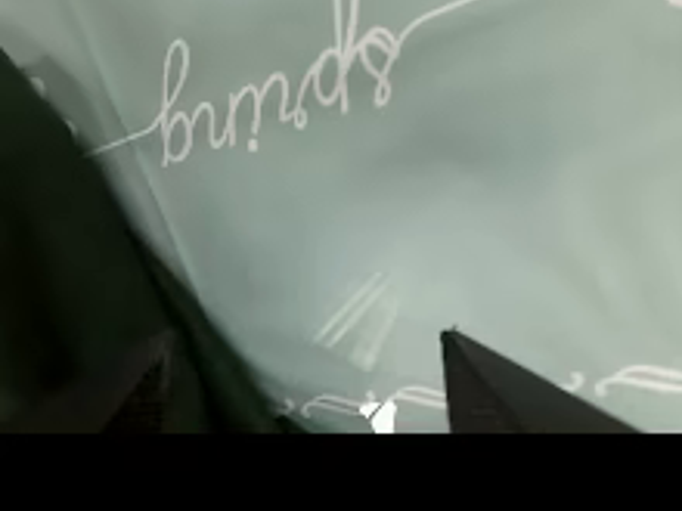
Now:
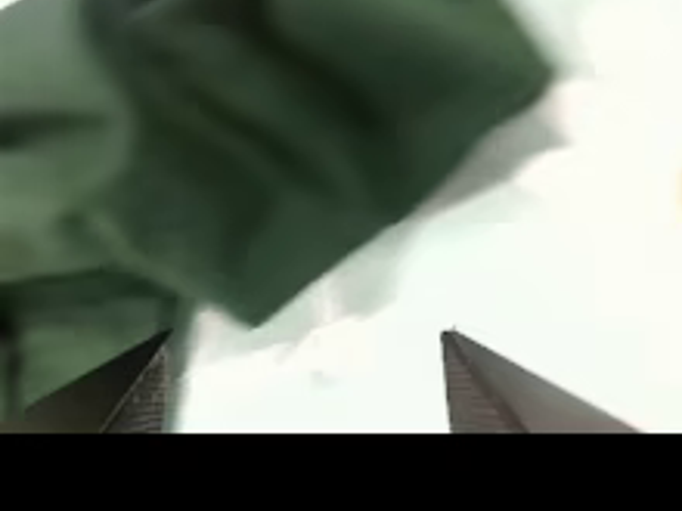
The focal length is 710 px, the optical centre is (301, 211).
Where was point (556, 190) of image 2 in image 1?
out of view
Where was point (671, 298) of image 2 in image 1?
out of view
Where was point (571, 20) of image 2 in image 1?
out of view
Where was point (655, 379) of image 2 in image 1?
out of view
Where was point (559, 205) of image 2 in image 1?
out of view
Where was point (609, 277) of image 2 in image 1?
out of view
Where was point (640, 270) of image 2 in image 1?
out of view
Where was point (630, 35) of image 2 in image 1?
out of view
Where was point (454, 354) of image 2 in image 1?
on the gripper
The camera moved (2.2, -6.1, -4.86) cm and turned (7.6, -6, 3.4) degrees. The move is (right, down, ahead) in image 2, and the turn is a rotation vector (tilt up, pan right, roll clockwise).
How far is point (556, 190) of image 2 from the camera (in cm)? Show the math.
In image 1: out of view, so can't triangulate
Estimated depth ≈ 21.1 cm
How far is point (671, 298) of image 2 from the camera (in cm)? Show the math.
In image 1: out of view, so can't triangulate
Estimated depth ≈ 20.1 cm
